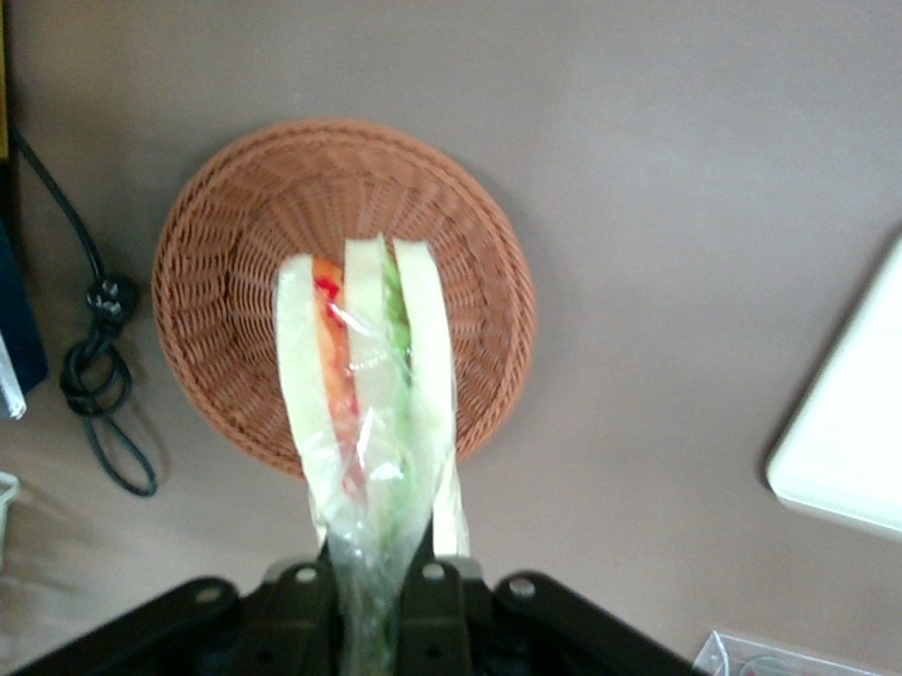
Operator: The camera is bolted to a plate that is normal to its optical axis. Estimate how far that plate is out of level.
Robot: 19°
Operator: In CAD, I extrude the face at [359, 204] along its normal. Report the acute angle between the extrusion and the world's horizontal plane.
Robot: 88°
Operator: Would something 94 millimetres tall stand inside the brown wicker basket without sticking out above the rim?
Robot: no
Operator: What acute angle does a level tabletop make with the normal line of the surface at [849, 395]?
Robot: 88°
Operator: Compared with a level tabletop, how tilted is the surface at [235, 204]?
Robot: 57°
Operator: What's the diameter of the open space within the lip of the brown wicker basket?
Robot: 264 millimetres
